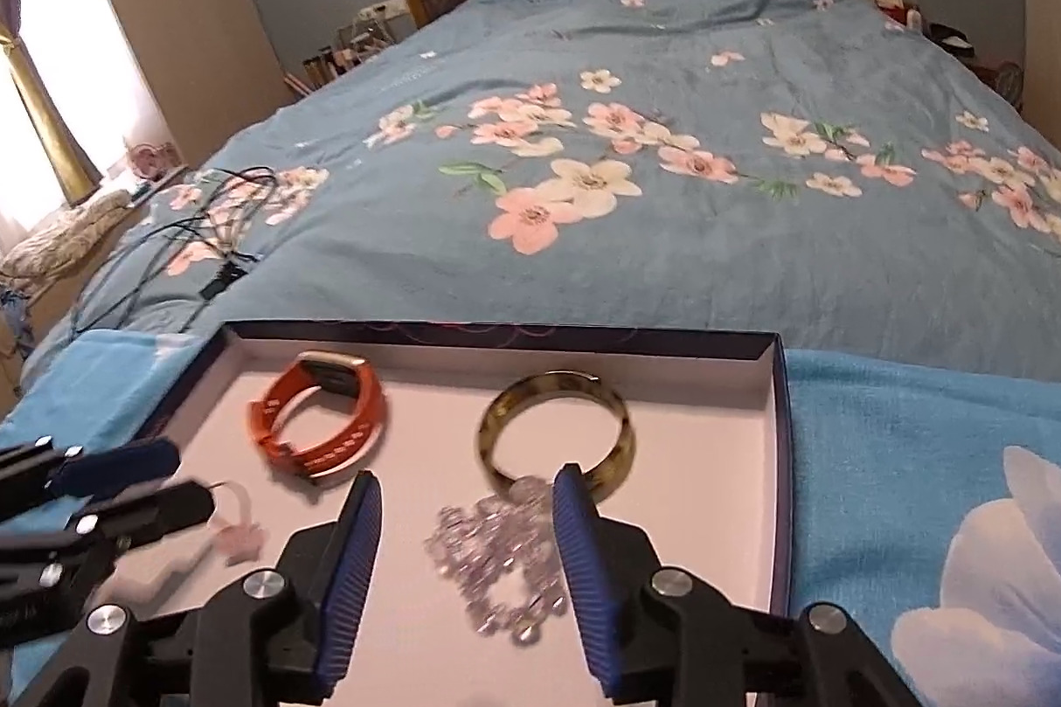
**With the gripper at the image centre, which of its sides is less likely to bump the watch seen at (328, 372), left or right?**
Right.

**Is a leftward sweep from the image centre the one that risks meeting the watch?**
Yes.

